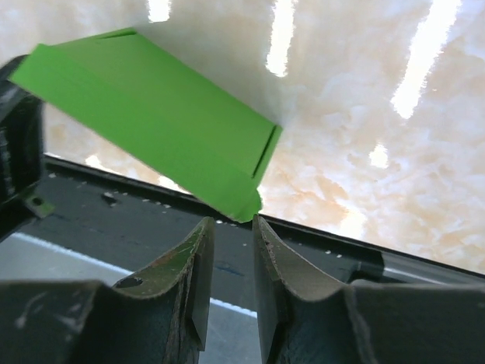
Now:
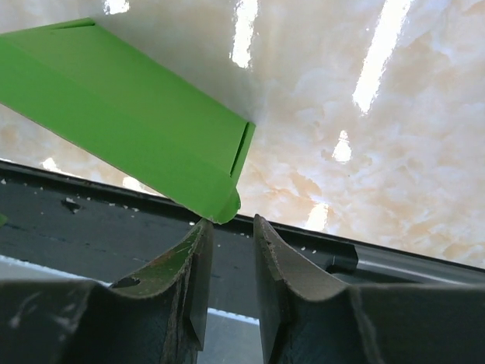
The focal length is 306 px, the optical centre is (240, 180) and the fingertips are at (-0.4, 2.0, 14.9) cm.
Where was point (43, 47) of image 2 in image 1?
[90, 55]
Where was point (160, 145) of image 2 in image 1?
[189, 145]
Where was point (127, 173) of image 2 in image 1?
[158, 169]
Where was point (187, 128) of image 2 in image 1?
[215, 130]
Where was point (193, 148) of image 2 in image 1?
[219, 149]
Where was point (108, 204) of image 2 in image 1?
[142, 200]
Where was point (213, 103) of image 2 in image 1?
[242, 106]
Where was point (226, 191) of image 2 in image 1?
[247, 192]
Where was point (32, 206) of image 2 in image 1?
[75, 199]
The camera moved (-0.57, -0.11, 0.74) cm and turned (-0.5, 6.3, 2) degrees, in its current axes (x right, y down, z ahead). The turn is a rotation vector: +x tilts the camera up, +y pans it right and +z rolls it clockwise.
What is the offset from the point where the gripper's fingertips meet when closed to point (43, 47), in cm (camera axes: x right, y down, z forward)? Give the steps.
Same point in image 1: (90, 55)
Lens distortion: small
Corrected for the turn = (90, 55) rotated by (0.5, -6.3, -2) degrees = (40, 50)
Disparity in x = 40 - 43 = -3 px, too small to triangulate
Depth by eye ≈ 13.7 cm
Right of the camera ≈ -9.0 cm
Down from the camera ≈ -6.0 cm
Offset = (right, down, depth) - fingertips = (-9.0, -6.0, 13.7) - (-0.4, 2.0, 14.9) = (-8.6, -8.0, -1.2) cm
Between the fingers? no
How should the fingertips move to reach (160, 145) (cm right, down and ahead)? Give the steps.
Same point in image 1: (189, 145)
Lens distortion: small
Corrected for the turn = (189, 145) rotated by (0.5, -6.3, -2) degrees = (152, 144)
Disparity in x = 152 - 160 = -8 px, too small to triangulate
Depth by eye ≈ 13.8 cm
Right of the camera = (x - centre x) · depth / focal length = (160 - 240) · 13.8 / 306 = -3.6 cm
Down from the camera = (y - centre y) · depth / focal length = (145 - 180) · 13.8 / 306 = -1.6 cm
Offset = (right, down, depth) - fingertips = (-3.6, -1.6, 13.8) - (-0.4, 2.0, 14.9) = (-3.2, -3.6, -1.1) cm
Between the fingers? no
